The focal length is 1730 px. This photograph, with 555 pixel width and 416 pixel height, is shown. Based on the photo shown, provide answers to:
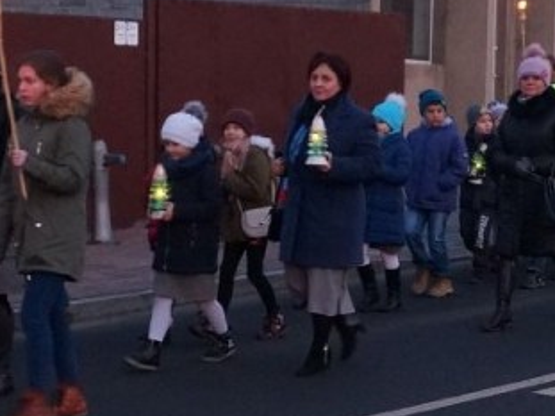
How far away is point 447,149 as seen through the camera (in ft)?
44.2

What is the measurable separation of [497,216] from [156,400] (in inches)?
127

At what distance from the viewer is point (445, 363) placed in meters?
10.5

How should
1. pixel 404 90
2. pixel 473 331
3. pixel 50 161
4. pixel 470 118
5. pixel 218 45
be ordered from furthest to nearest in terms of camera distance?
1. pixel 404 90
2. pixel 218 45
3. pixel 470 118
4. pixel 473 331
5. pixel 50 161

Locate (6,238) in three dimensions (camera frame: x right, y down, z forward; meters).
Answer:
(-1.32, 0.15, 8.62)

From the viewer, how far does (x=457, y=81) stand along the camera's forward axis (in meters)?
23.0

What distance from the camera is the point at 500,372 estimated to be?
10.2 m

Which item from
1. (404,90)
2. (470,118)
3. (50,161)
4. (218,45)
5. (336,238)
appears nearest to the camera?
(50,161)

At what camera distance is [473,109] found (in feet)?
46.9

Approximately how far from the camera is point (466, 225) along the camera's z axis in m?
14.1

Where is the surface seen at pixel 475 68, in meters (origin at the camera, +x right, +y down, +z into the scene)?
(2.62, -1.84, 22.76)

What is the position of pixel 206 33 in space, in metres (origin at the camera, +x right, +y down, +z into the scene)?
(-0.72, -1.76, 17.52)

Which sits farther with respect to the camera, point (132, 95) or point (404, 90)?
point (404, 90)

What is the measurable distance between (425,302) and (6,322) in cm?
462

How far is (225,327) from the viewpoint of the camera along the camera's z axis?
10.6 m

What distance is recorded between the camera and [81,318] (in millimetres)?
12391

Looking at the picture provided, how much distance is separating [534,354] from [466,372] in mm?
771

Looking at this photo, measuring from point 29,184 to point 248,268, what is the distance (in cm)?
299

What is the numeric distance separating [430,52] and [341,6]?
2692 millimetres

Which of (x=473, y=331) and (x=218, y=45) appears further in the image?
(x=218, y=45)

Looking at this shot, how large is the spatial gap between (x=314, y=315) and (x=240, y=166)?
49.0 inches

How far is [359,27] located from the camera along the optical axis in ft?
63.8

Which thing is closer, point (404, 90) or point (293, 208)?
point (293, 208)
